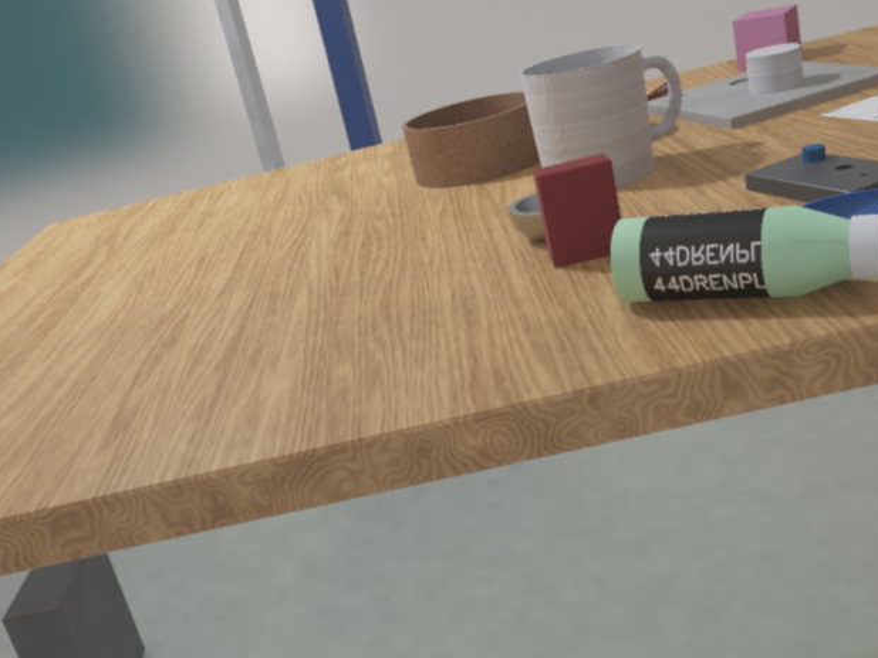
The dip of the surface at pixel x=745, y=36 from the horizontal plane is 90°.
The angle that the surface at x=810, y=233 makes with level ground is 48°.
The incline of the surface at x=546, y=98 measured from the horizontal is 88°.
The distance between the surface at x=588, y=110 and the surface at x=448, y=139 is 161 millimetres.
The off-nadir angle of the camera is 69°.
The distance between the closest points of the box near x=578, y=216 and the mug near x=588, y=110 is 128 millimetres.
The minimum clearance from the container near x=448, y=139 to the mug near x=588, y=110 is 52 millimetres.
